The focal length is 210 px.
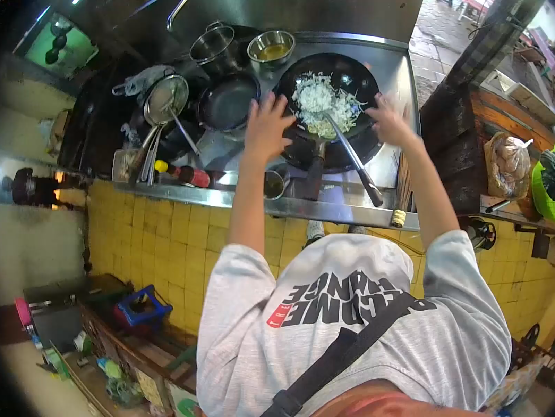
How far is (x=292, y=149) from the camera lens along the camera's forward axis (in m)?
0.721

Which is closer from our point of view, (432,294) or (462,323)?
(462,323)

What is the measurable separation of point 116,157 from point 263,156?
1.020 metres

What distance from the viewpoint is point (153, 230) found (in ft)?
5.609

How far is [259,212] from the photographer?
0.396 m

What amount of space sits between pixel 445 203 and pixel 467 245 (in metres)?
0.093

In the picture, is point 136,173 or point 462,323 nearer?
point 462,323

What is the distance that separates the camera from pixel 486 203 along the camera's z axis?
1.519ft

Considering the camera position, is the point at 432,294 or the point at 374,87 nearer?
the point at 432,294

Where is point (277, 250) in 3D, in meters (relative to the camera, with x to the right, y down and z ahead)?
(-0.002, 0.288, 1.457)

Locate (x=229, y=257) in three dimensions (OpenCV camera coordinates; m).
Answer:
(-0.084, 0.084, 0.355)

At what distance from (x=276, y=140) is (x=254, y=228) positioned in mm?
172

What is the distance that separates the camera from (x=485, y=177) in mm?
457

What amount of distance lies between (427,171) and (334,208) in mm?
386

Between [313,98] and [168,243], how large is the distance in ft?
5.123

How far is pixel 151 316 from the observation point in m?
1.363

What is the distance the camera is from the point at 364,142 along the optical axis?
630 mm

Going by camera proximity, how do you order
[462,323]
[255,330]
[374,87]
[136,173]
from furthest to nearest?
[136,173] > [374,87] > [255,330] > [462,323]

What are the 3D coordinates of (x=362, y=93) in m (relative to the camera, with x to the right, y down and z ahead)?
(0.288, -0.397, 0.616)

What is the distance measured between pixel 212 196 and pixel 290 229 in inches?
27.22

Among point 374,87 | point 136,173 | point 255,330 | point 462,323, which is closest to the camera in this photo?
point 462,323

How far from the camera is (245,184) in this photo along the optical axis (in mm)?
388

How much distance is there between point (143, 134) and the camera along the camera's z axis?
81.5 centimetres
